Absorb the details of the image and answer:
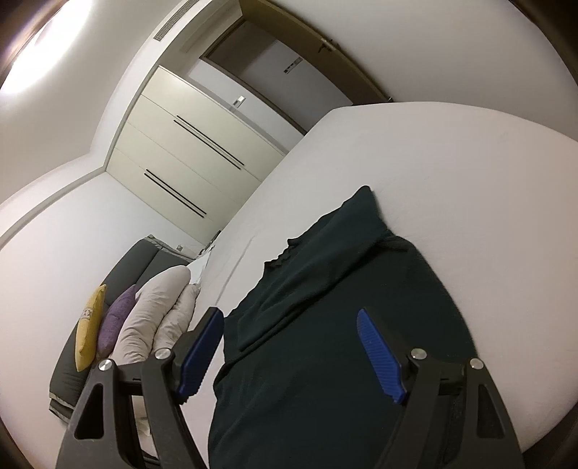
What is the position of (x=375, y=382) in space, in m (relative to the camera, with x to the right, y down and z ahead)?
(0.088, 0.136, 0.186)

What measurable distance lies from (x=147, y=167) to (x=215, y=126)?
1.091m

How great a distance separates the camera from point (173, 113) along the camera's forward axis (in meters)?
2.050

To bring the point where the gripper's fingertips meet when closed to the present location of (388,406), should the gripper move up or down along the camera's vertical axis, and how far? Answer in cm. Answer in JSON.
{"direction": "down", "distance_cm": 11.2}

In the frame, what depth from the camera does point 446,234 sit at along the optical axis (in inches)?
8.42

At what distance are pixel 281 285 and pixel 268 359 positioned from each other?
151mm

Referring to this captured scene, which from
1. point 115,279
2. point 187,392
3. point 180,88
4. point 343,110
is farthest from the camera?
point 180,88

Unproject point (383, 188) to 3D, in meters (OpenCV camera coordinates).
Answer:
(0.170, -0.112, 0.367)

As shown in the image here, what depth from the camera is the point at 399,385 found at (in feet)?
0.197

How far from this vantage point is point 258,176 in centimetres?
255.8

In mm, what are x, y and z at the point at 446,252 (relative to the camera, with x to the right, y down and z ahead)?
(175, 2, 204)

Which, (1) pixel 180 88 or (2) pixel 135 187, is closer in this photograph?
(1) pixel 180 88

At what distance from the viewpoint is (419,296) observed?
0.206 m

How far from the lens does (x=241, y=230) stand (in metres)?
1.252

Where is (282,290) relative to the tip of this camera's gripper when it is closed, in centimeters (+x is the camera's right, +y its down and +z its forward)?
(-1.5, 4.1, 30.1)

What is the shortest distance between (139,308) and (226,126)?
219.8cm

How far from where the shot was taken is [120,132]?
2.021 meters

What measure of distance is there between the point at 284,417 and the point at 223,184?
8.788 ft

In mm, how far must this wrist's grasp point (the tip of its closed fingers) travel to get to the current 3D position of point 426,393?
90

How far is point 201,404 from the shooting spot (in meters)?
0.431

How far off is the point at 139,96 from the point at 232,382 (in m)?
3.219

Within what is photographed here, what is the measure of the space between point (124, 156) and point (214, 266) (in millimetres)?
2441

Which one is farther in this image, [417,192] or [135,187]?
[135,187]

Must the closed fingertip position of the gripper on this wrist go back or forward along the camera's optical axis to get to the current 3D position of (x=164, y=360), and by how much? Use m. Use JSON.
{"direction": "back", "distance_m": 0.061}

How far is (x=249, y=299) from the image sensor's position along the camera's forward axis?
0.560 metres

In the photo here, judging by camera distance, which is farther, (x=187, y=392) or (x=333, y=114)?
(x=333, y=114)

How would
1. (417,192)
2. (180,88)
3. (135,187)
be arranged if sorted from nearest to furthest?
1. (417,192)
2. (180,88)
3. (135,187)
